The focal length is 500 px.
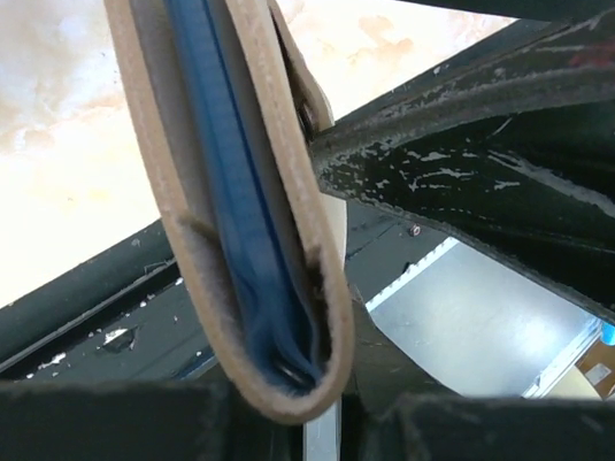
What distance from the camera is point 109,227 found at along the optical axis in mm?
248

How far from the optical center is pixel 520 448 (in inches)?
1.33

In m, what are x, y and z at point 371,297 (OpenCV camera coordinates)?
(0.051, 0.053, 0.396)

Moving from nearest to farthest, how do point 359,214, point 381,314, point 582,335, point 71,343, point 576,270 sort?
1. point 576,270
2. point 381,314
3. point 71,343
4. point 359,214
5. point 582,335

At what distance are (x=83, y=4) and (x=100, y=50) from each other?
1.9 cm

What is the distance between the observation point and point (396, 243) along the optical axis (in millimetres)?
384

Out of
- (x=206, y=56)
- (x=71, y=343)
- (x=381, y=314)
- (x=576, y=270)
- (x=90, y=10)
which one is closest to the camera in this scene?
(x=206, y=56)

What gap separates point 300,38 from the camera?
0.27 m

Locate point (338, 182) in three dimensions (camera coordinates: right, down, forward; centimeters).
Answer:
(0.6, -1.0, 10.2)

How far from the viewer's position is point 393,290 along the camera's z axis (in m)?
0.41

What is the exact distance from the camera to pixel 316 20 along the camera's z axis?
27.1 centimetres

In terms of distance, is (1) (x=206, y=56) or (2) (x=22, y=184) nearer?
(1) (x=206, y=56)

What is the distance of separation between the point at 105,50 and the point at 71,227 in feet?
0.27

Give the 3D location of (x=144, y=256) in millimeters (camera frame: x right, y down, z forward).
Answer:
(-88, 14, 270)

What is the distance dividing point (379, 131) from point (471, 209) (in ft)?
0.07

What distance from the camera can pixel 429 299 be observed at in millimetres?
453

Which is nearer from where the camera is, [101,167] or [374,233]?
[101,167]

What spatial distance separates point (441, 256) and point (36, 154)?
32.8 centimetres

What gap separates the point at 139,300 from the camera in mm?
275

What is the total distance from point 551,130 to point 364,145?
3.1 centimetres

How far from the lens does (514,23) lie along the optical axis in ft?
1.24

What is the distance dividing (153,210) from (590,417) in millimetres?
248

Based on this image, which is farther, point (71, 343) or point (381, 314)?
point (71, 343)
